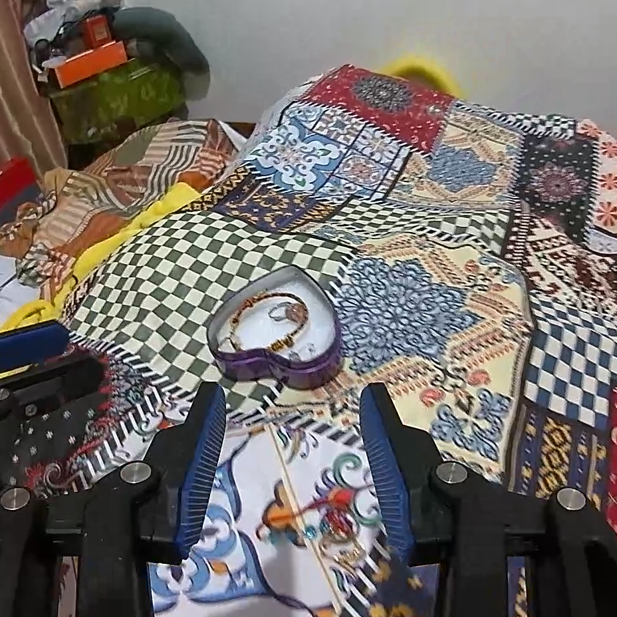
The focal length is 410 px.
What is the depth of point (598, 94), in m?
0.94
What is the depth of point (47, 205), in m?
0.90
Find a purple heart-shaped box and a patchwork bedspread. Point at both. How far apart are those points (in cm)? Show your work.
Purple heart-shaped box: pixel (258, 363), depth: about 29.5 cm
Patchwork bedspread: pixel (487, 252), depth: about 37.8 cm
Gap across the image: about 24.1 cm
Depth gap = 37.8 - 29.5 = 8.3 cm
Total distance = sqrt(gap across the image^2 + depth gap^2) = sqrt(24.1^2 + 8.3^2) = 25.5 cm
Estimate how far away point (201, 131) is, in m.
1.05
